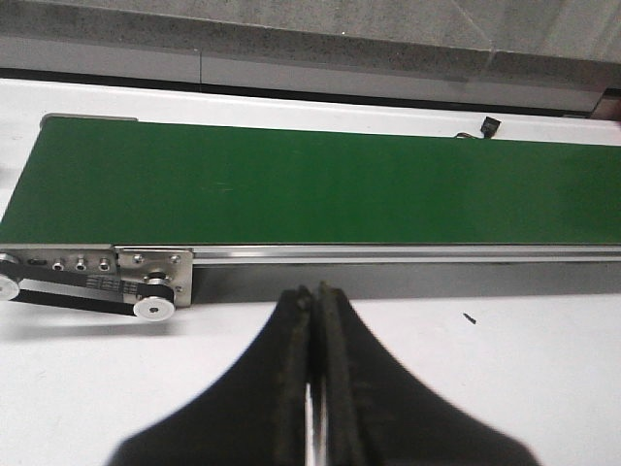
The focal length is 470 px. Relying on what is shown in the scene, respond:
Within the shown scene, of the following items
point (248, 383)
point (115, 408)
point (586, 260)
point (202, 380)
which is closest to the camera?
point (248, 383)

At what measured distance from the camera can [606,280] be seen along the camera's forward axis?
1.592 ft

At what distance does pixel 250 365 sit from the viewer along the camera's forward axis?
80 millimetres

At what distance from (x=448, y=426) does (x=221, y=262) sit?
303 millimetres

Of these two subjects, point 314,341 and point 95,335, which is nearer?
point 314,341

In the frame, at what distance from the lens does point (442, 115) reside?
2.213 feet

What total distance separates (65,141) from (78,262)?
129mm

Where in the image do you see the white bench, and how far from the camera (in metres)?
(543, 368), 0.395 metres

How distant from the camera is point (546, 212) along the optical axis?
0.432 metres

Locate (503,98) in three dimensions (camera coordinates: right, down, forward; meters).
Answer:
(0.279, -0.165, 0.698)

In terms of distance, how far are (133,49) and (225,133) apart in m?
0.218

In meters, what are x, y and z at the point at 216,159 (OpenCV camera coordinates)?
(-0.082, -0.045, 0.412)

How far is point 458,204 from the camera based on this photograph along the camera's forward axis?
1.379ft

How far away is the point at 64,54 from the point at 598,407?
2.112 ft

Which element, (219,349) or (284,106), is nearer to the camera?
(219,349)

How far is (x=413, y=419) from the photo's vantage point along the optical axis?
0.063 metres

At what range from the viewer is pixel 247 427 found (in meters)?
0.060

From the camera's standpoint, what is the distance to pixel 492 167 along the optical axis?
0.469 metres
